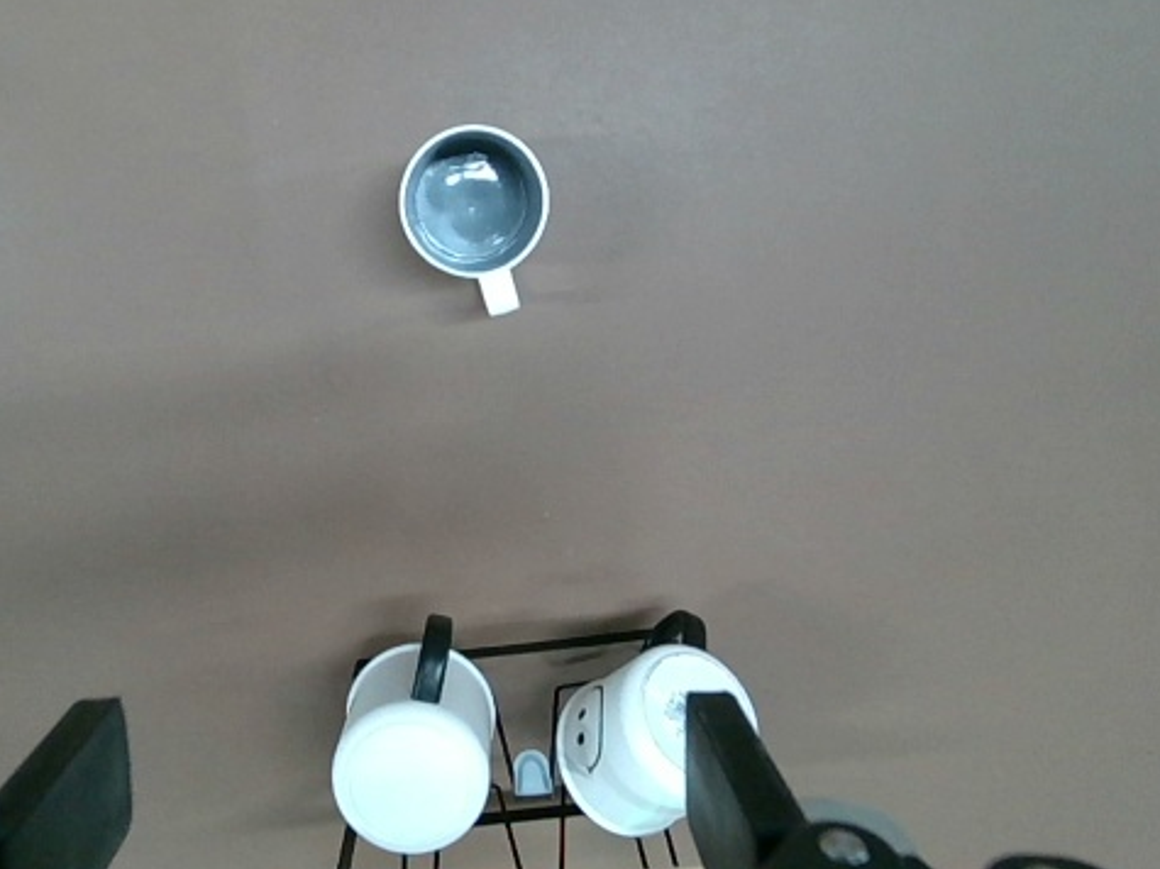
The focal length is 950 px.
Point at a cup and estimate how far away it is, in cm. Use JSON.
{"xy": [472, 191], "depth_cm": 59.2}
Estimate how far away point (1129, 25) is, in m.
0.589
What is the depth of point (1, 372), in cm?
62.9
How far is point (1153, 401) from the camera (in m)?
0.631
